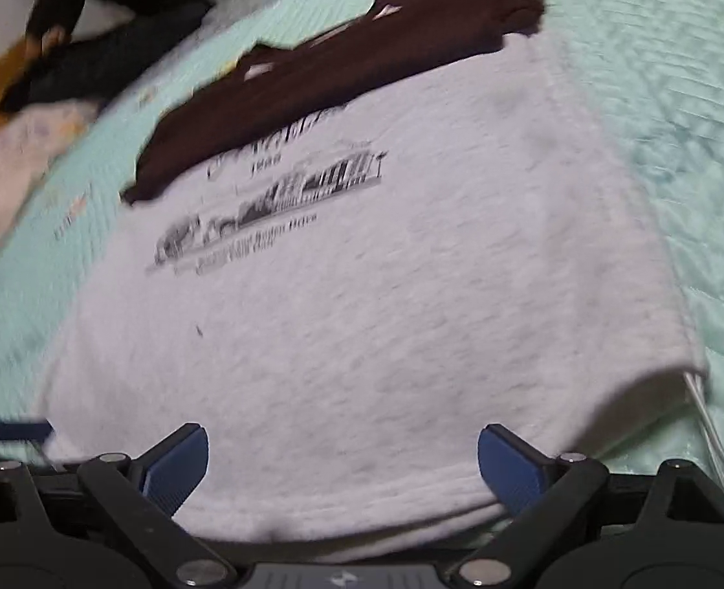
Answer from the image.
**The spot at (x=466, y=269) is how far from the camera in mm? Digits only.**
189

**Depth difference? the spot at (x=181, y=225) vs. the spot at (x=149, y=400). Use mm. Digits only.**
109

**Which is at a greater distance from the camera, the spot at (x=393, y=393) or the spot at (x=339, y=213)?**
spot at (x=339, y=213)

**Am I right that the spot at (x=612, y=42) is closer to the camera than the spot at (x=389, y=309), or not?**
no

